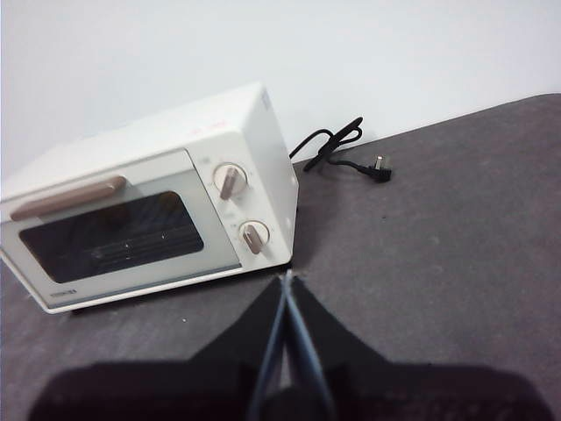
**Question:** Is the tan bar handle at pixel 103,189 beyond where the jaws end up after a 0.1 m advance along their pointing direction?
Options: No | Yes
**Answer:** Yes

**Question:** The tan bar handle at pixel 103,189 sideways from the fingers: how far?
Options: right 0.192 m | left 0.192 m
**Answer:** left 0.192 m

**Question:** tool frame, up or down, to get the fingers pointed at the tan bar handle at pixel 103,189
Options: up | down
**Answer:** down

